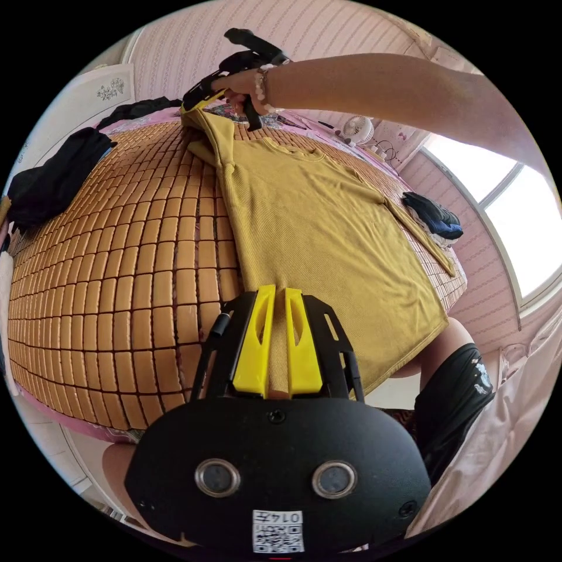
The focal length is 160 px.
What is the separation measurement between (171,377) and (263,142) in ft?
1.713

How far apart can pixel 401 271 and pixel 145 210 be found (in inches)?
18.16

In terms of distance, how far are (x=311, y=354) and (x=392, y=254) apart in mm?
334

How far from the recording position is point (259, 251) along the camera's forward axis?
0.633ft

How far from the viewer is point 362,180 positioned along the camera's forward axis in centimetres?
43.8

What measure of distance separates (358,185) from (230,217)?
413mm

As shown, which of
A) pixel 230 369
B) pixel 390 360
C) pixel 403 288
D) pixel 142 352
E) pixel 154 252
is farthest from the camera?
pixel 403 288

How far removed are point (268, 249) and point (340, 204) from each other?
221 mm

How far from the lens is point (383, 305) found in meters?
0.226

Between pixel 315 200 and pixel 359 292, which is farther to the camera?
pixel 315 200

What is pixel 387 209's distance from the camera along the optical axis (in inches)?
15.72

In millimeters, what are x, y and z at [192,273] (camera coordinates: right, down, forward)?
(-97, -14, 159)

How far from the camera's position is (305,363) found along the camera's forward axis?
70 millimetres

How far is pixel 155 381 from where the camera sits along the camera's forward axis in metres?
0.104

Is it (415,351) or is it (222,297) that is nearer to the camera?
(222,297)

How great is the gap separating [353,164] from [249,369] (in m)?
0.832

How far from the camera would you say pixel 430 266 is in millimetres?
403

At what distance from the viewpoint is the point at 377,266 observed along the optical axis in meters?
0.258

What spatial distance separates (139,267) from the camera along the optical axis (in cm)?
14.0

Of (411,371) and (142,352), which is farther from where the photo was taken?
(411,371)

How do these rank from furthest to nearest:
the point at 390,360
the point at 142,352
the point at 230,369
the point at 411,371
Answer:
1. the point at 411,371
2. the point at 390,360
3. the point at 142,352
4. the point at 230,369

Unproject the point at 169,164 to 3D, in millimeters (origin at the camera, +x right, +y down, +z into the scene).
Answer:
(-225, -238, 222)

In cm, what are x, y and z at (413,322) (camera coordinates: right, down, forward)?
(23.3, 6.6, 23.8)
